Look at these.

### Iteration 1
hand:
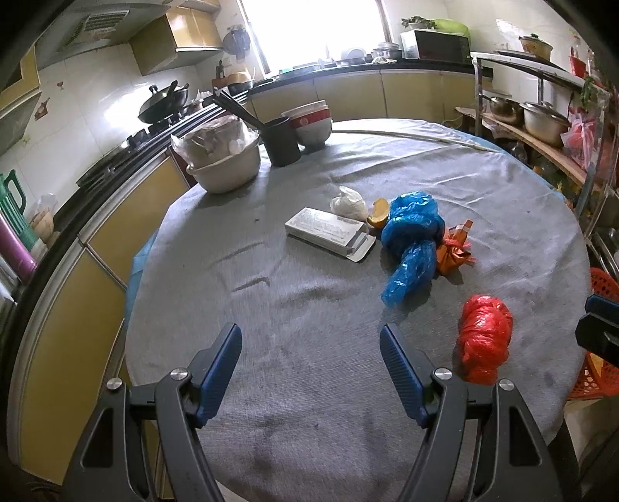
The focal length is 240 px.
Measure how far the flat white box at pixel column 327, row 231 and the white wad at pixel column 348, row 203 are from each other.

46 millimeters.


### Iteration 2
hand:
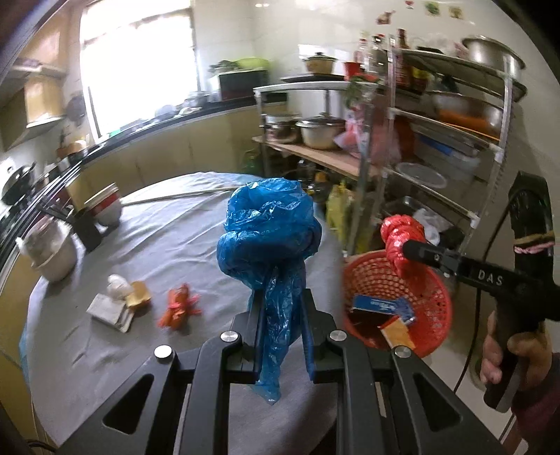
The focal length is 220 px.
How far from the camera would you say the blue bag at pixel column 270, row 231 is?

112 millimeters.

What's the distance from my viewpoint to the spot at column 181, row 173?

1461 millimeters.

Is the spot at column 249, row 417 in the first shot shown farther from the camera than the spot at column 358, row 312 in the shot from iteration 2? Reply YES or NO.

NO.

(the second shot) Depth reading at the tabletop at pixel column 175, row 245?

415 millimeters.

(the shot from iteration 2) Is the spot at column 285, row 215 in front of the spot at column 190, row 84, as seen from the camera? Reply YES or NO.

YES.

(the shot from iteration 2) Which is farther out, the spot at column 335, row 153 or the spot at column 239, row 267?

The spot at column 335, row 153.

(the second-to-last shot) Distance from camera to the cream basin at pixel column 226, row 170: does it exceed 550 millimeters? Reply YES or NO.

NO.

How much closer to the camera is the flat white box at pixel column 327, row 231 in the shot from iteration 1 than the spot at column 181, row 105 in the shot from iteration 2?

1194 millimeters.

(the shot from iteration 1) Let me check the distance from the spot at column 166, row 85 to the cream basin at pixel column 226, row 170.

1618 millimeters.

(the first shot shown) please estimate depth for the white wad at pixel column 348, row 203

292 millimeters.

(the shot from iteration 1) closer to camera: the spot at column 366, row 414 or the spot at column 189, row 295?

The spot at column 366, row 414.

